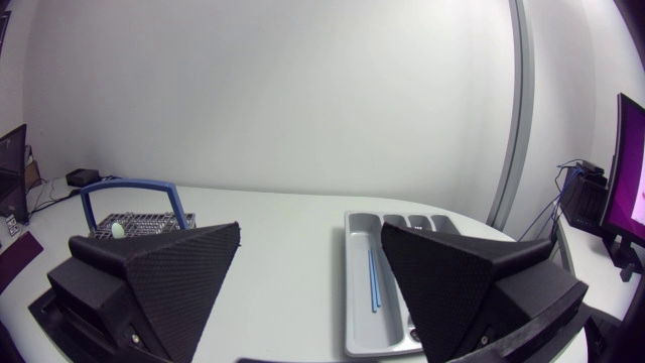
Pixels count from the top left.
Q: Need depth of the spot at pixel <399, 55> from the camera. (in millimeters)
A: 630
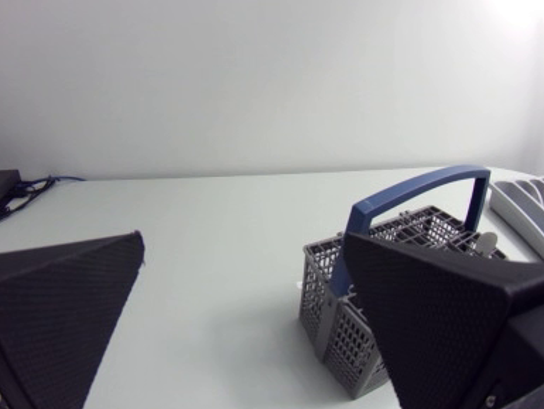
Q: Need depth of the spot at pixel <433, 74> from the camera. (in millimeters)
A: 715
